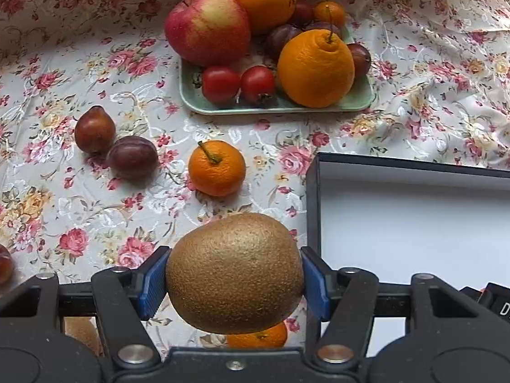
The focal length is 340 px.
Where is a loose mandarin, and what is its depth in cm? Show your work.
Location: (216, 168)
Endpoints: (190, 156), (242, 182)
Size in pixels = sqrt((242 - 190)^2 + (182 - 156)^2) = 58 px
Physical size ≈ 4.3 cm
Depth = focal length * physical size / size in pixels = 340 * 4.3 / 58 = 25.2 cm
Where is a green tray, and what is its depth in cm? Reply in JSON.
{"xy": [279, 108], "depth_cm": 29.2}
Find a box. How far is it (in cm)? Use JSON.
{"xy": [438, 224], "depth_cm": 26.4}
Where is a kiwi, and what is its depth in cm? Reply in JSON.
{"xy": [234, 271], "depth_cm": 11.4}
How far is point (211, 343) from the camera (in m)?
0.221
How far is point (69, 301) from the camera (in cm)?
8.8
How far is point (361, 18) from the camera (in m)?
0.362
